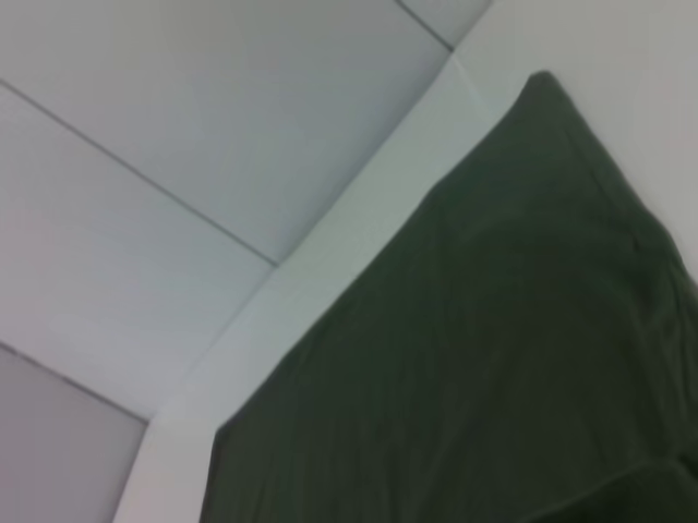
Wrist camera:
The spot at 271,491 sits 566 mm from the camera.
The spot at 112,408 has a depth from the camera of 1158 mm.
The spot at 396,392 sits 472 mm from the camera.
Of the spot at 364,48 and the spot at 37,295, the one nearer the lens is the spot at 364,48.
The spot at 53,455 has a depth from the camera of 1026 mm.
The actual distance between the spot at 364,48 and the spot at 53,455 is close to 765 mm.
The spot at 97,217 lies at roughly 956 mm from the camera.
